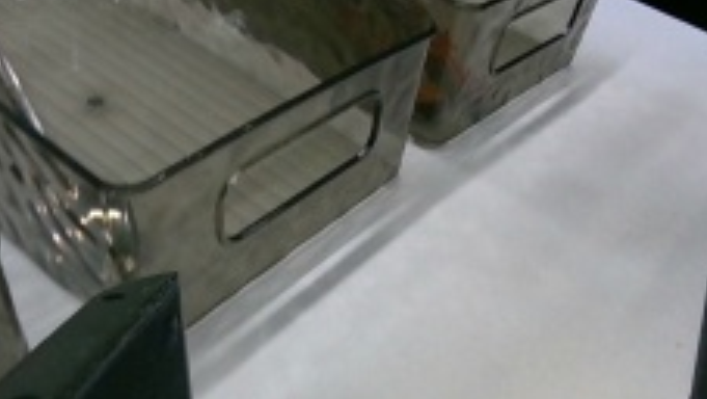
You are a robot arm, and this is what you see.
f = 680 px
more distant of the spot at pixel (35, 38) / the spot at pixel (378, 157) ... spot at pixel (35, 38)
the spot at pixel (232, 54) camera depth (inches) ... 15
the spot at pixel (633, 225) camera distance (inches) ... 13
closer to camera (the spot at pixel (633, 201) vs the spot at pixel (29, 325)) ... spot at pixel (29, 325)
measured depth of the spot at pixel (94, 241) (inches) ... 8
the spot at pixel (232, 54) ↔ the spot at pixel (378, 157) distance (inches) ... 5
